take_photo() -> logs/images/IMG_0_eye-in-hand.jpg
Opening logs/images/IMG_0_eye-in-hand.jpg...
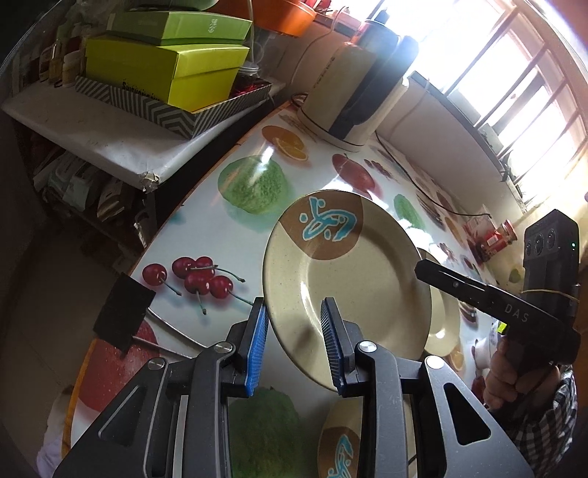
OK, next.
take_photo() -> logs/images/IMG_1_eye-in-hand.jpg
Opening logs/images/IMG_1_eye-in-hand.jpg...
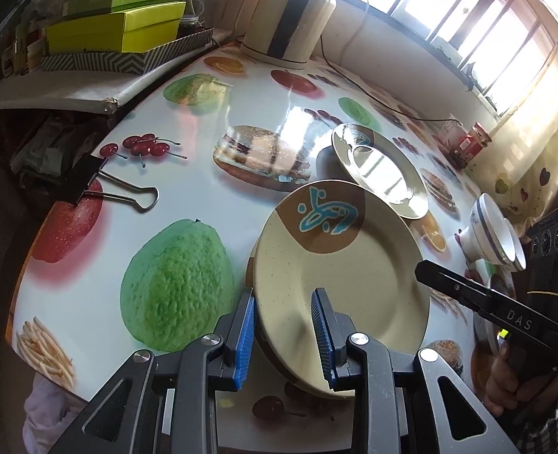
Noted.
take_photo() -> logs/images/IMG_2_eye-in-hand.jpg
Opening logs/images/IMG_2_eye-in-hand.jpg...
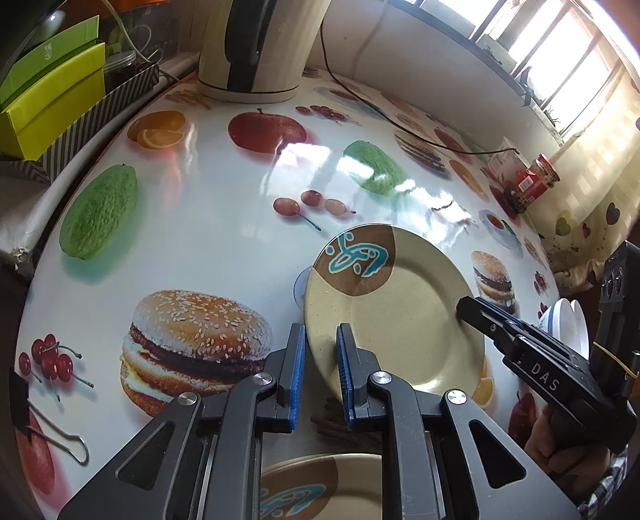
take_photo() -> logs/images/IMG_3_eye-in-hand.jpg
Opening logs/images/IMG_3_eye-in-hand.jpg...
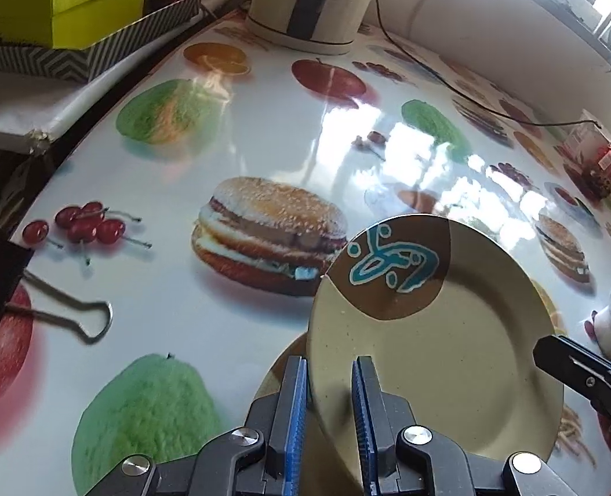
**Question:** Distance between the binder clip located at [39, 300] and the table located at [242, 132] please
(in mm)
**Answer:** 183 mm

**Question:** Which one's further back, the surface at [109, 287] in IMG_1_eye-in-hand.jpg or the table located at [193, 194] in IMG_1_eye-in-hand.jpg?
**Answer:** the table located at [193, 194] in IMG_1_eye-in-hand.jpg

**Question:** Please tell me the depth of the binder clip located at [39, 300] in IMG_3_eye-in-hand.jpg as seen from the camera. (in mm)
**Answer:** 150 mm

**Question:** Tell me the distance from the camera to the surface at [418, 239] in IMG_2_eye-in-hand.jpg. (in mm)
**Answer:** 179 mm

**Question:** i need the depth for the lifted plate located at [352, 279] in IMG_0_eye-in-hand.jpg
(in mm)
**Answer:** 160 mm

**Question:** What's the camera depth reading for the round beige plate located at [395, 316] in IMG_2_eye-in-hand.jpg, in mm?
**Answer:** 160 mm

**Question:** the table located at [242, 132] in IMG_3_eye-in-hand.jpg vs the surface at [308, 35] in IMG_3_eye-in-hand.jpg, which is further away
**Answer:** the surface at [308, 35] in IMG_3_eye-in-hand.jpg

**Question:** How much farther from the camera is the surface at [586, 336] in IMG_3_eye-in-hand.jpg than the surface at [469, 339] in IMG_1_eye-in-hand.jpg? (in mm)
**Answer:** 60 mm

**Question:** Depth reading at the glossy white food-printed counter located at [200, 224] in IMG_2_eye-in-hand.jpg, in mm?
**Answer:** 156 mm

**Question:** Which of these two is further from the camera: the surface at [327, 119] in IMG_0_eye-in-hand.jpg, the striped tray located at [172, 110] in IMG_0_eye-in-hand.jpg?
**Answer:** the surface at [327, 119] in IMG_0_eye-in-hand.jpg

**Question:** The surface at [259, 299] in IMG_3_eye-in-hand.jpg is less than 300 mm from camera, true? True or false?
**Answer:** true

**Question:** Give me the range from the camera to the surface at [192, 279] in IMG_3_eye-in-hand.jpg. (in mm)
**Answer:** 183 mm

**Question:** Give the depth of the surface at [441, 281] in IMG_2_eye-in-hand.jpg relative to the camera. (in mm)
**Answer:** 178 mm

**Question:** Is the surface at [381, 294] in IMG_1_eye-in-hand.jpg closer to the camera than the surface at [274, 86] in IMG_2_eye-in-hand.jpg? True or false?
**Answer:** true

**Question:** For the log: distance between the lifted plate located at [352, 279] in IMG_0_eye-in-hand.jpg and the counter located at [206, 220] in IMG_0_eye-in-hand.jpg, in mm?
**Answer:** 128 mm

